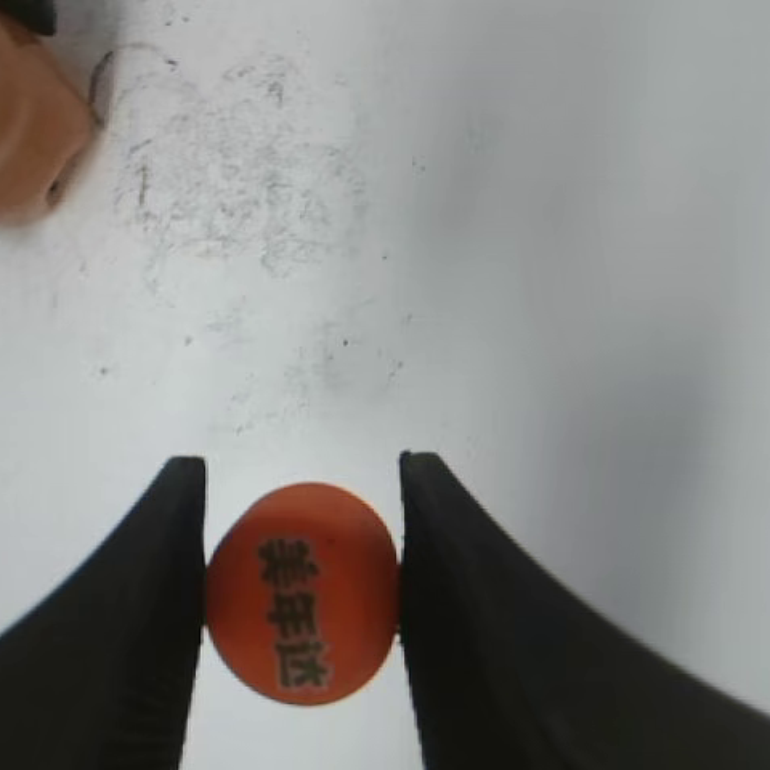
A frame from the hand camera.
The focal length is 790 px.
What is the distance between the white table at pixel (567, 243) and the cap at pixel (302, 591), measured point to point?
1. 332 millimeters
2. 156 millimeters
2
